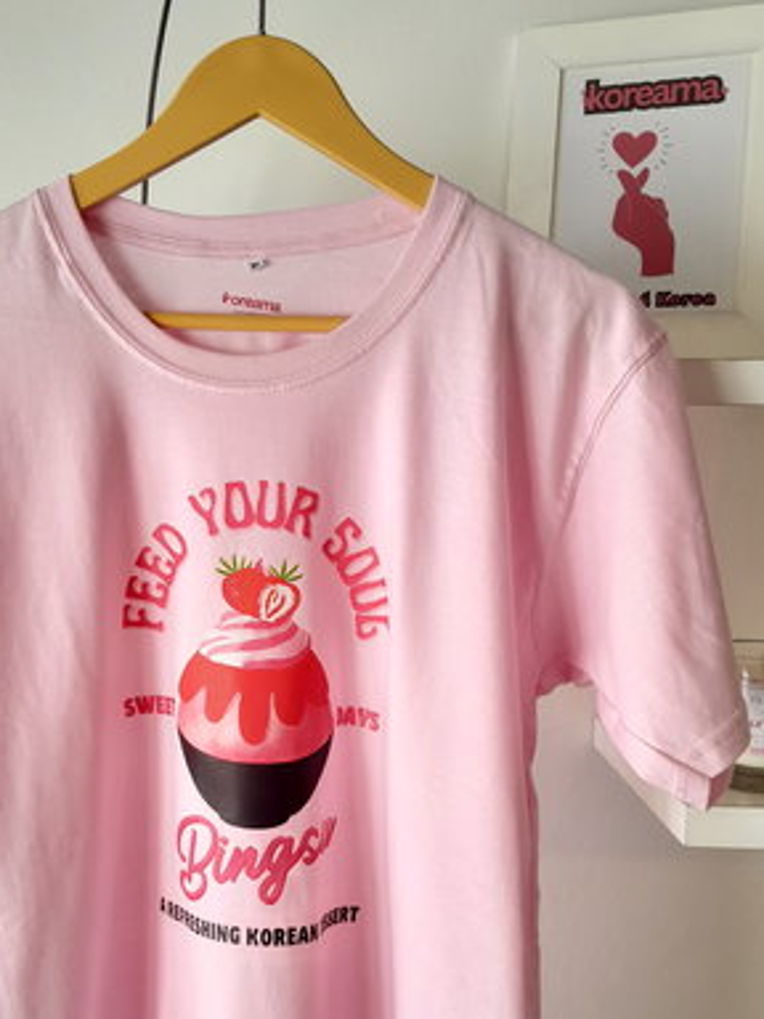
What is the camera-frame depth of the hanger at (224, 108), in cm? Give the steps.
Edge pixels: (151, 319), (368, 126)
Physical size across the line of sight ≈ 16.6 cm
Size in pixels = √((368 − 151)² + (319 − 126)²) = 290 px
Focal length ≈ 1060 px
Distance from the camera = focal length × physical size ÷ size in pixels = 1060 × 16.6 ÷ 290 = 60.7 cm
